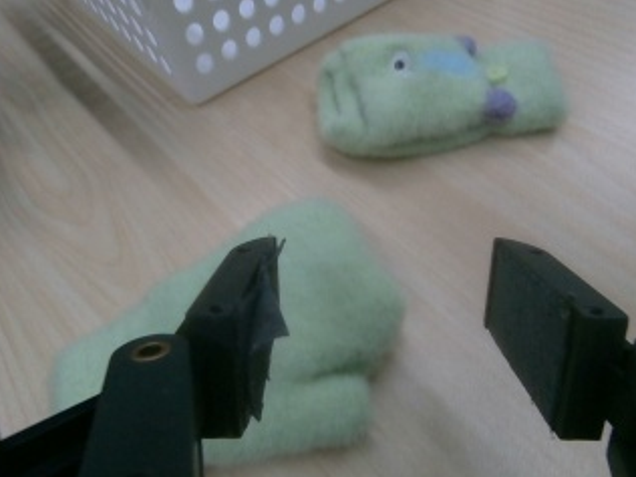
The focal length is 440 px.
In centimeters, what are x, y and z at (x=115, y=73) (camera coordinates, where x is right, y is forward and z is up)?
(-11.8, 26.1, 9.6)

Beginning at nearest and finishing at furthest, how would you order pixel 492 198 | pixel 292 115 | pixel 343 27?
pixel 492 198
pixel 292 115
pixel 343 27

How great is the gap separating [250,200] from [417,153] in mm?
78

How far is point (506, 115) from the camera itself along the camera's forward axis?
18.7cm

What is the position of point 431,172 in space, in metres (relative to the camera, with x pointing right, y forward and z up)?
(0.051, 0.193, 0.030)

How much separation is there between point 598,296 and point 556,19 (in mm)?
241

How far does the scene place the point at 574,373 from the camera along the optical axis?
0.068m

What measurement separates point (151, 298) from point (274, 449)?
61mm

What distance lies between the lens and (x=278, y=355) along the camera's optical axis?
0.433ft

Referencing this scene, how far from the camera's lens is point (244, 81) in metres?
0.243

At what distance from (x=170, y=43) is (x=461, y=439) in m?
0.201

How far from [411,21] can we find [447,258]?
16.5 centimetres

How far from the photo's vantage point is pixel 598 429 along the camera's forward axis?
70 mm

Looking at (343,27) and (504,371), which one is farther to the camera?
(343,27)

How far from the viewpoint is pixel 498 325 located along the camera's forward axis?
9.4cm

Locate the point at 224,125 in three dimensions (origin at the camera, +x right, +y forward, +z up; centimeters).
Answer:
(-4.7, 22.5, 5.7)

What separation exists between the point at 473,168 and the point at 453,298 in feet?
0.216

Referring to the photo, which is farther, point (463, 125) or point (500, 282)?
point (463, 125)

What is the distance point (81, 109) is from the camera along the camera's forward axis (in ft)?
0.806

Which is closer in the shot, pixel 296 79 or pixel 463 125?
pixel 463 125

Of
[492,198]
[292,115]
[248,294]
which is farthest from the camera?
[292,115]

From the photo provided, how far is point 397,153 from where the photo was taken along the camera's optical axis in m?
0.193

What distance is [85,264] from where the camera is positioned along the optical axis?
0.613 feet
